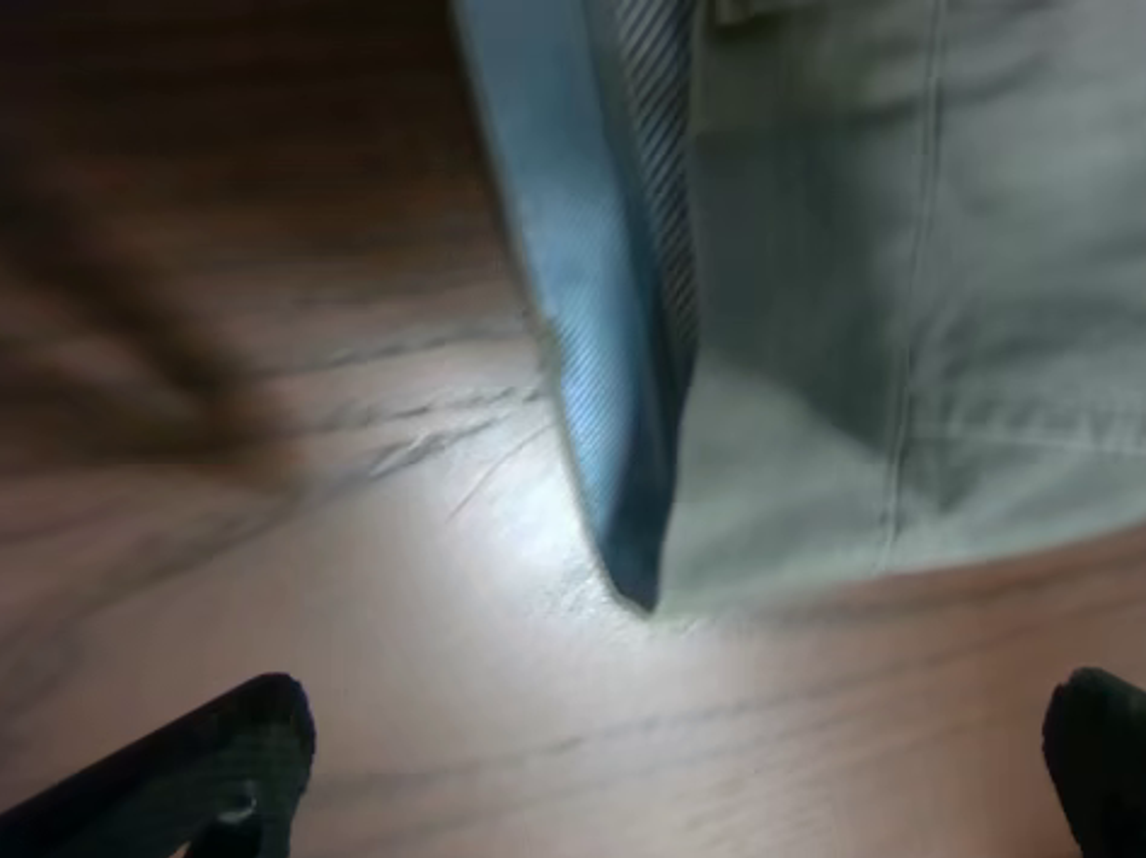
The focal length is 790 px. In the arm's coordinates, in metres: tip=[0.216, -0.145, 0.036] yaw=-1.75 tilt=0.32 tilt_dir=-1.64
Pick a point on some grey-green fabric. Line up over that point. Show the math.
Grey-green fabric: at (1072, 213)
Spot straight below the gripper: (589, 520)
Offset right in the picture ≈ 0.090 m
Offset up in the picture ≈ 0.050 m
Picture right, in the arm's axes = (cos(yaw), sin(yaw)) = (cos(-1.75), sin(-1.75)) = (-0.178, -0.984)
Picture up, in the arm's axes = (-sin(yaw), cos(yaw)) = (0.984, -0.178)
Move = offset right × picture right + offset up × picture up = 0.090 × (-0.178, -0.984) + 0.050 × (0.984, -0.178) = (0.033, -0.097) m
Goal = tip + move = (0.216, -0.145) + (0.033, -0.097) = (0.249, -0.242) m
Distance to move = √(0.033² + (-0.097)²) = 0.102 m
Lined up already (within 0.02 m)? 0.102 ≥ 0.02, so no
